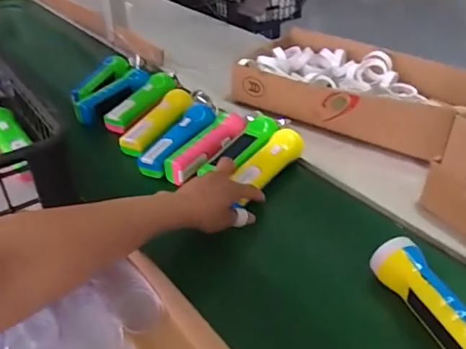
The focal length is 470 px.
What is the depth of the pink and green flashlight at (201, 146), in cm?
70.2
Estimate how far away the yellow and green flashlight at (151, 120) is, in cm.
75.0
